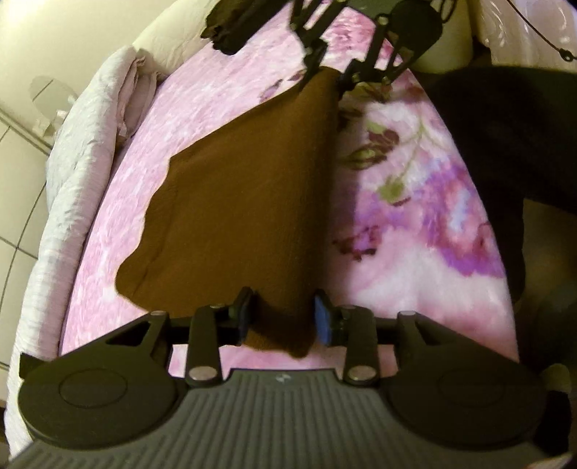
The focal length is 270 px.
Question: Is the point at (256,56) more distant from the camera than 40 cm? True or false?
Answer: true

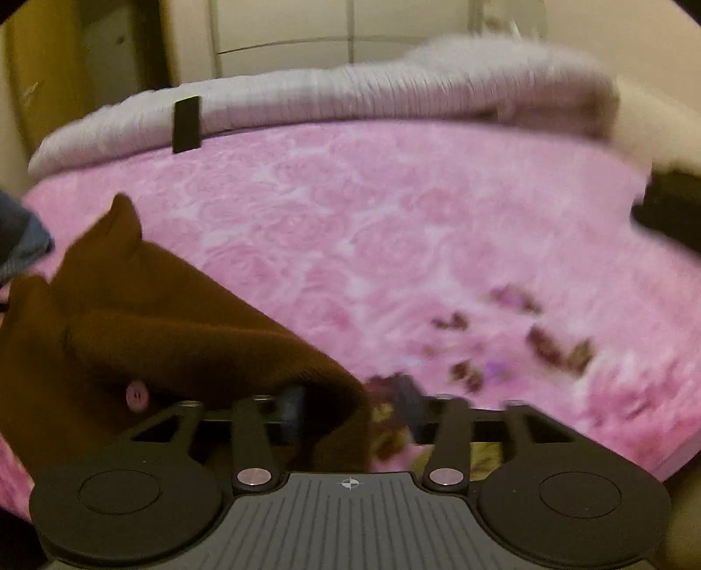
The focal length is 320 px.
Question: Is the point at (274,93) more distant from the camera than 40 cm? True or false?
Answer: true

